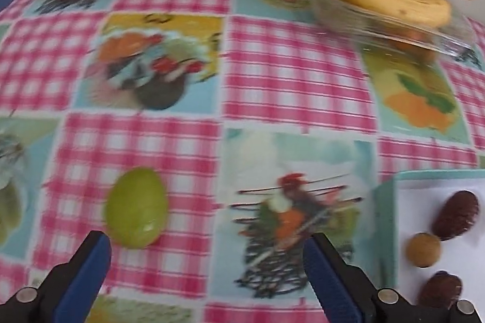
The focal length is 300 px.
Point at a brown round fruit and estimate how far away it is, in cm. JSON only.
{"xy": [423, 248], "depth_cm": 15.0}
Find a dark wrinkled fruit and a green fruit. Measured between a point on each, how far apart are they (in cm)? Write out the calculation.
Dark wrinkled fruit: pixel (445, 224), depth ≈ 15.7 cm
Green fruit: pixel (135, 207), depth ≈ 15.9 cm
Gap in the image plane ≈ 21.1 cm
Depth gap = 15.9 − 15.7 = 0.2 cm
Straight-line distance = √(gap in the image plane² + depth gap²) = √(21.1² + 0.2²) = 21.1 cm
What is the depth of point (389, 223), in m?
0.16
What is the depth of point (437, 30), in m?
0.20
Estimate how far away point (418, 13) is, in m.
0.19
